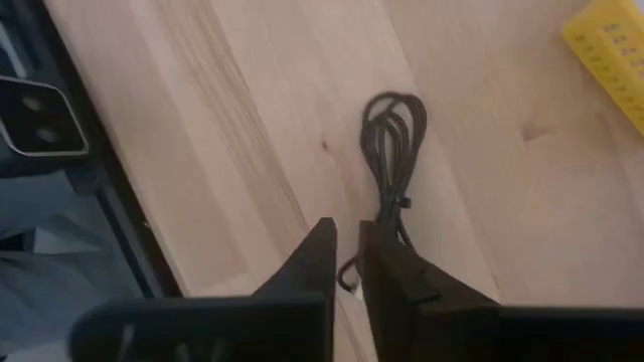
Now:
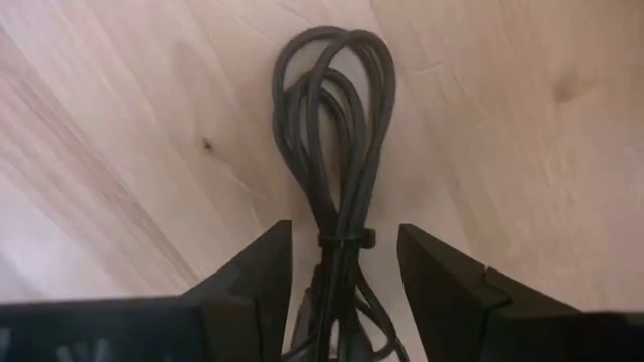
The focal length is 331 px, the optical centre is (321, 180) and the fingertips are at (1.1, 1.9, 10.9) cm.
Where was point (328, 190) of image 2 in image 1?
[387, 174]
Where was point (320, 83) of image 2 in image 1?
[387, 119]
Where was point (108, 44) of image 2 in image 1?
[287, 92]
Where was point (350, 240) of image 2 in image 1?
[396, 202]
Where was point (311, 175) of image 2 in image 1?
[378, 167]
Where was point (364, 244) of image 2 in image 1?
[403, 206]
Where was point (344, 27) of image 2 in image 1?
[399, 92]
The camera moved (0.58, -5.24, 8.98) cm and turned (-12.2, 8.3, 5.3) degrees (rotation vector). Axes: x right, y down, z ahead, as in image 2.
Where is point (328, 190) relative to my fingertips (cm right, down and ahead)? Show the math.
Same point in image 1: (387, 174)
Lens distortion: small
Corrected for the turn = (387, 174) rotated by (12.2, -8.3, -5.3) degrees = (335, 99)
Shift in y = 99 - 190 = -91 px
Pixels from centre = 99 - 180 = -81 px
Depth = (focal length * move down - pixels from centre * move ahead) / shift = (331 * (-5.24) - (-81) * 8.98) / (-91) = (-1734.44 - (-727.38)) / (-91) = -1007.06 / (-91) = 11.1 cm
Right of the camera = (x - centre x) * depth / focal length = (328 - 321) * 11.1 / 331 = 0.2 cm
Down from the camera = (y - centre y) * depth / focal length = (190 - 180) * 11.1 / 331 = 0.3 cm
From the fingertips = (right, down, depth) - fingertips = (0.2, 0.3, 11.1) - (1.1, 1.9, 10.9) = (-0.9, -1.6, 0.2) cm
Would the fingertips close on that exact spot? maybe
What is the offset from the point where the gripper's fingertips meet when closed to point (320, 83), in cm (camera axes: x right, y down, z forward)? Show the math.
Same point in image 1: (387, 119)
Lens distortion: small
Corrected for the turn = (387, 119) rotated by (12.2, -8.3, -5.3) degrees = (331, 40)
Shift in y = 40 - 83 = -43 px
Pixels from centre = 40 - 180 = -140 px
Depth = (focal length * move down - pixels from centre * move ahead) / shift = (331 * (-5.24) - (-140) * 8.98) / (-43) = (-1734.44 - (-1257.2)) / (-43) = -477.24 / (-43) = 11.1 cm
Right of the camera = (x - centre x) * depth / focal length = (320 - 321) * 11.1 / 331 = 0.0 cm
Down from the camera = (y - centre y) * depth / focal length = (83 - 180) * 11.1 / 331 = -3.3 cm
From the fingertips = (right, down, depth) - fingertips = (0.0, -3.3, 11.1) - (1.1, 1.9, 10.9) = (-1.1, -5.2, 0.2) cm
Would the fingertips close on that exact spot? no
